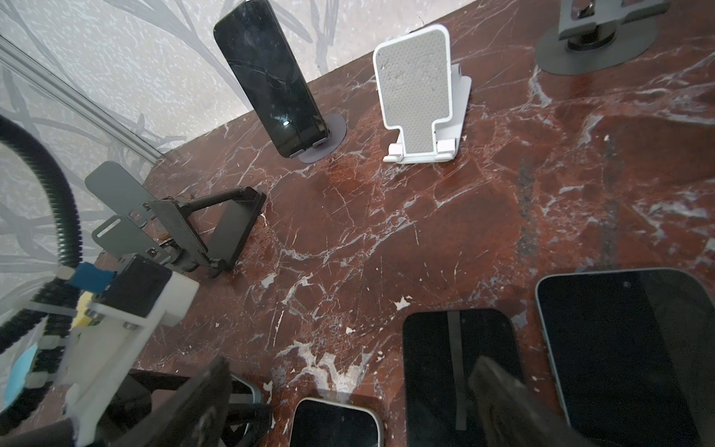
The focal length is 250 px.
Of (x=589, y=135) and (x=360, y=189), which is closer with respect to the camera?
(x=589, y=135)

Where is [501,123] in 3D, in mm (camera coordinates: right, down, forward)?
(146, -91, 240)

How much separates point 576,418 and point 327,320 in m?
0.168

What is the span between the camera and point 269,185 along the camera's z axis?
1.236 ft

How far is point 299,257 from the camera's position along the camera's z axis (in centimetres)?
28.0

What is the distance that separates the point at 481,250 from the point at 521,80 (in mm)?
179

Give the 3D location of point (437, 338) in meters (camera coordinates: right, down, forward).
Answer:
(0.062, 0.073, 0.173)

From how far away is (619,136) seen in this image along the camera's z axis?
0.615ft

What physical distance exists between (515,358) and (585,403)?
0.106 ft

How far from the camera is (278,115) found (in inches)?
11.96

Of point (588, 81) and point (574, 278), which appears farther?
point (588, 81)

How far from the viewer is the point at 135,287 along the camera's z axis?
15.2cm

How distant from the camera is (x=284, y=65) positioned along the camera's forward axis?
276 millimetres

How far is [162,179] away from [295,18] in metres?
0.458

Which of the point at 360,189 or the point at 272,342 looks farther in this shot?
the point at 360,189

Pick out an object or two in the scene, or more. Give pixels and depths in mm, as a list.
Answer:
- large phone [626, 349]: 131 mm

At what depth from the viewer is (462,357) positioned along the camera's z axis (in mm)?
161

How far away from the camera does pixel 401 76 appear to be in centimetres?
22.1
